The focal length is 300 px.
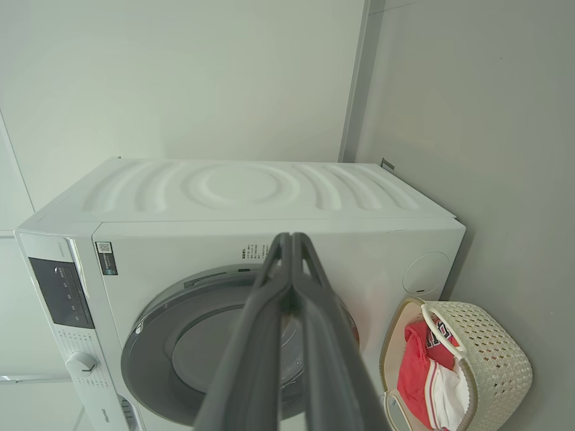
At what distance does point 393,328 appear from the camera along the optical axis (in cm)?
61.1

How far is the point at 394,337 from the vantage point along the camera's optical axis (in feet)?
2.021

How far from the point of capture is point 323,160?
1.128m

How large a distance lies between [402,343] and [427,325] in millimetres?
104

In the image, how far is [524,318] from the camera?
468mm

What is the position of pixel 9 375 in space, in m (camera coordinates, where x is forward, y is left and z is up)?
(1.242, 1.327, -0.758)

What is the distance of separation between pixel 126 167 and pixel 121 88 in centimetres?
32.6

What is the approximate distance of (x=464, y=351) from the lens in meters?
0.464

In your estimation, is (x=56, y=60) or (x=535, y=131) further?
(x=56, y=60)

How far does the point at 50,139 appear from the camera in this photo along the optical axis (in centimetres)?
95.5

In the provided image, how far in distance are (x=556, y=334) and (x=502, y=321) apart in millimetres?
93

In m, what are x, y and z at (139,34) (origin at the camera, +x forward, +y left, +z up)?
(0.887, 0.441, 0.541)

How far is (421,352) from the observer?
52.3 centimetres

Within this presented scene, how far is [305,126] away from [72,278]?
2.752 ft

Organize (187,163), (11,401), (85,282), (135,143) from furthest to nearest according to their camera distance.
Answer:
(11,401) > (135,143) > (187,163) > (85,282)

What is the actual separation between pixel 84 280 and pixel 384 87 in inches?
39.62

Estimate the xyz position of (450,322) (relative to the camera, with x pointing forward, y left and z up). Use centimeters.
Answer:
(49.7, -28.4, -18.8)

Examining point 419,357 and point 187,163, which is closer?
point 419,357

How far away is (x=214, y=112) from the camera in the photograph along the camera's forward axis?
1.012 meters

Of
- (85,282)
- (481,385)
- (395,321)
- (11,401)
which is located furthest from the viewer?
(11,401)

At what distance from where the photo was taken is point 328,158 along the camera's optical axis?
1128 mm

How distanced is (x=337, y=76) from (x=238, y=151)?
1.386ft

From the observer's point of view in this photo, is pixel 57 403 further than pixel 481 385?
Yes
